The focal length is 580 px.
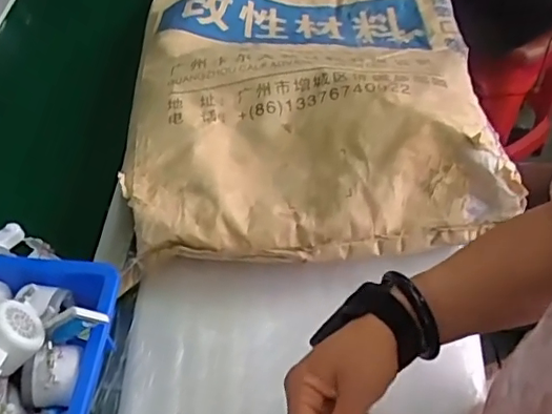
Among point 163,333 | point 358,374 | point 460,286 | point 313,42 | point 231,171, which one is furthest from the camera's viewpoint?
point 313,42

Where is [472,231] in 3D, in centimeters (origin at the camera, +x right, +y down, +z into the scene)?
(21.2, 2.6, 65.2)

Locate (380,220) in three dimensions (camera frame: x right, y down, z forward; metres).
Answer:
(0.114, 0.014, 0.655)

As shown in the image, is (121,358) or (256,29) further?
(256,29)

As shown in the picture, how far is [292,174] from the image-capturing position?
0.683 m

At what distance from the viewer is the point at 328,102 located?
2.304 ft

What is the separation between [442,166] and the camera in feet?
2.170

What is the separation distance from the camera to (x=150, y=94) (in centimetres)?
75.5

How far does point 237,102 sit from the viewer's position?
0.726m

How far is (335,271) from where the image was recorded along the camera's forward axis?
25.99 inches

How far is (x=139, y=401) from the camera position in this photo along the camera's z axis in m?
0.598

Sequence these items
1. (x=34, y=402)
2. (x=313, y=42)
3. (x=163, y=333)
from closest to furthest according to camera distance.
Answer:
1. (x=34, y=402)
2. (x=163, y=333)
3. (x=313, y=42)

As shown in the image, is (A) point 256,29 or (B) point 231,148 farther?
(A) point 256,29

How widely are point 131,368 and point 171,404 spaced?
0.228 ft

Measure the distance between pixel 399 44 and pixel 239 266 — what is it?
466mm

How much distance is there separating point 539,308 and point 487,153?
241 mm

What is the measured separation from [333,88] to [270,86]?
0.077m

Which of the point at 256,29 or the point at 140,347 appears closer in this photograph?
the point at 140,347

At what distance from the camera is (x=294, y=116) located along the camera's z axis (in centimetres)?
70.7

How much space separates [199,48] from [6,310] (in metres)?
0.444

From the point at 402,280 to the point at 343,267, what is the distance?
21.3cm

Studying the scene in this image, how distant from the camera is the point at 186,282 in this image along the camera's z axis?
646 millimetres

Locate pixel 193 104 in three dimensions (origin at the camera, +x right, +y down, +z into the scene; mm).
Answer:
(-103, -129, 726)
